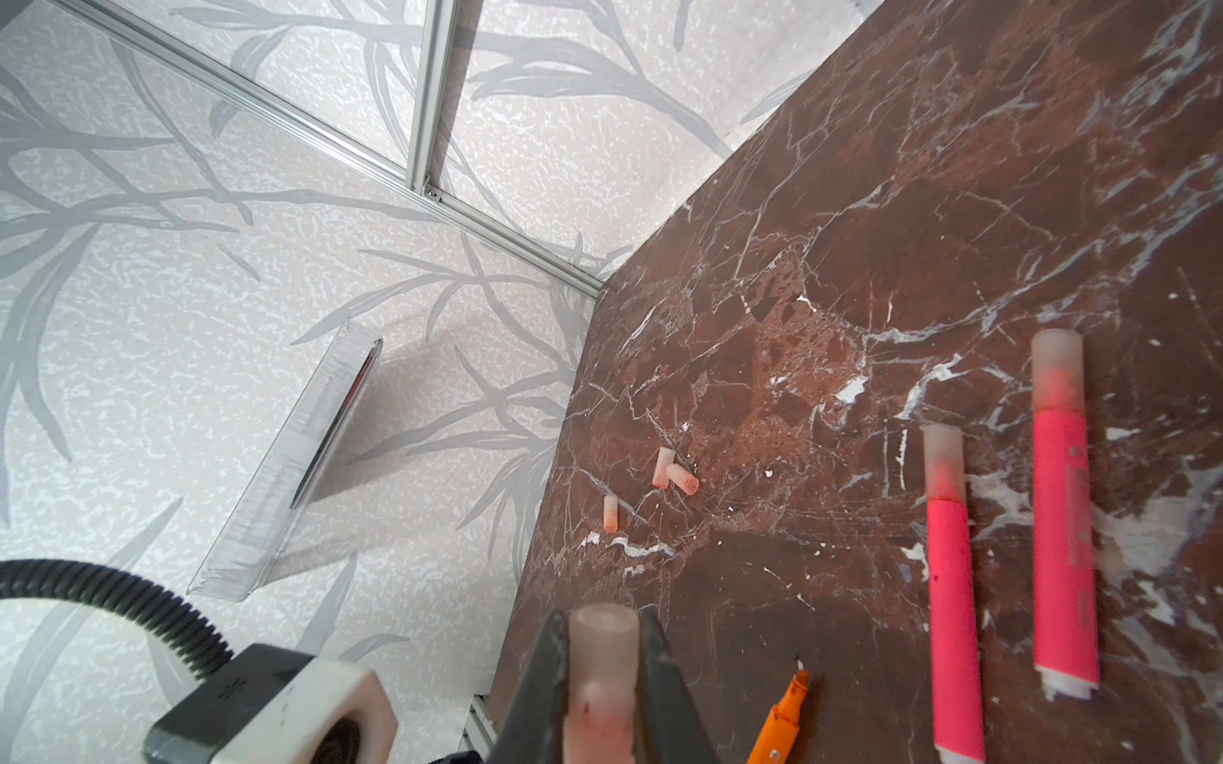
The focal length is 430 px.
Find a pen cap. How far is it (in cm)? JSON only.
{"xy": [1055, 343], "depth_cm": 18.6}
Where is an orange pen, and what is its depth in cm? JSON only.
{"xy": [779, 733], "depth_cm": 22.9}
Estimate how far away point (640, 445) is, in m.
0.50
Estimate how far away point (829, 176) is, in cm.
37.6
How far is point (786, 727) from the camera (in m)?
0.23
